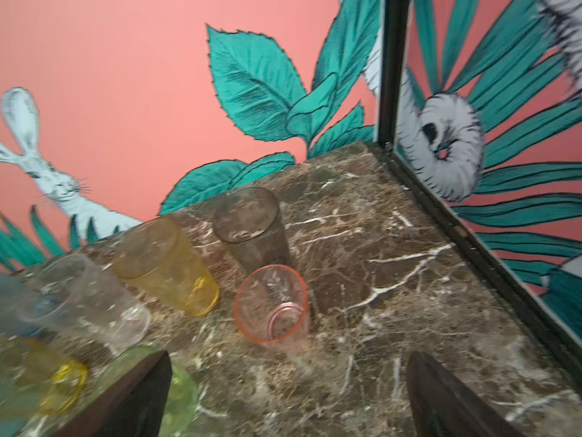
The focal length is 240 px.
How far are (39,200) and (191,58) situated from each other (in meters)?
0.404

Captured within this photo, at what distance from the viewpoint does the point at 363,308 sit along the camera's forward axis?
331 millimetres

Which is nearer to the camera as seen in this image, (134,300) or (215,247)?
(134,300)

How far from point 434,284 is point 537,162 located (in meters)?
0.172

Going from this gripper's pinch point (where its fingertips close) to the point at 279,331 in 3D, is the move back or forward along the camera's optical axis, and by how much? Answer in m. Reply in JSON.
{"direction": "forward", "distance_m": 0.241}

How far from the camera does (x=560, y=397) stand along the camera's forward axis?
0.238 meters

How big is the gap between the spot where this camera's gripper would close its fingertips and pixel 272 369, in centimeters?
25.1

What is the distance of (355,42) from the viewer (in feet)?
1.474

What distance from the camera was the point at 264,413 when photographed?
0.281m

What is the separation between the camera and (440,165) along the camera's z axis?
1.464ft

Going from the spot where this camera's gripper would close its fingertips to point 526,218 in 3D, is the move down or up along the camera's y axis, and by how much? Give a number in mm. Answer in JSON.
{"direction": "up", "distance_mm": 53}

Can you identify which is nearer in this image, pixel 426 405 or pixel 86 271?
pixel 426 405

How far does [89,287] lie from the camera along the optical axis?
291 millimetres

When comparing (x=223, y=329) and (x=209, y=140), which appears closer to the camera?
(x=223, y=329)

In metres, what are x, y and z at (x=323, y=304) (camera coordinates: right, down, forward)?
(0.045, 0.115, 0.347)

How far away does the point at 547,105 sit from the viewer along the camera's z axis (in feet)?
0.845

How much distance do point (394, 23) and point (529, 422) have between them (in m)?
0.533

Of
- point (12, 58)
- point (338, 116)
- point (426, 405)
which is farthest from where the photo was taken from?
point (338, 116)

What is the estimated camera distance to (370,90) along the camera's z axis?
0.510 metres

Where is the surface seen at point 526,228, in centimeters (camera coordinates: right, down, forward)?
(30.1, 1.2, 31.9)

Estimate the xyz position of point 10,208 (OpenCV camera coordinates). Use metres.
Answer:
(-0.549, -0.019, 0.469)

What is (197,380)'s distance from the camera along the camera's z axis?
31.9 centimetres

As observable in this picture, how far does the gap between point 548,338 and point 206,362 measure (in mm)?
433

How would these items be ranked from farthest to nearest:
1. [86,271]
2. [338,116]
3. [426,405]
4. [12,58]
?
1. [338,116]
2. [12,58]
3. [86,271]
4. [426,405]

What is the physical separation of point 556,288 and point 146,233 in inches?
20.47

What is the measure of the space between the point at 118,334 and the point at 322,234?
1.107 feet

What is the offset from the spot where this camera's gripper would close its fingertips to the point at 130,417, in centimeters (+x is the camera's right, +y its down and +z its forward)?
(-4.5, 0.2, -2.2)
